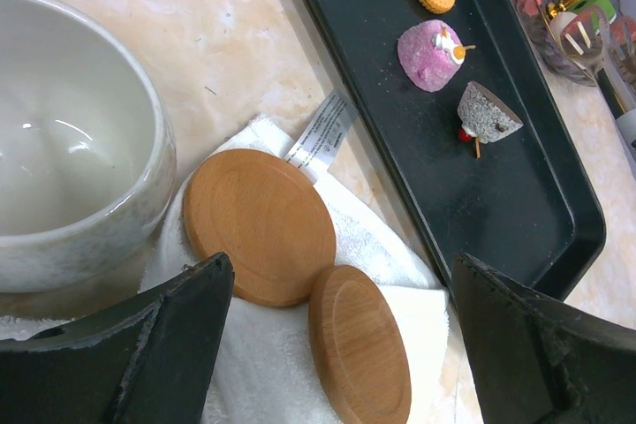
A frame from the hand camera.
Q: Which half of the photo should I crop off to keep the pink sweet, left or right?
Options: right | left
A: left
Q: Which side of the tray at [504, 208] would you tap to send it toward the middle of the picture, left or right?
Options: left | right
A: right
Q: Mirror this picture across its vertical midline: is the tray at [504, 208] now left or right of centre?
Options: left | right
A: left
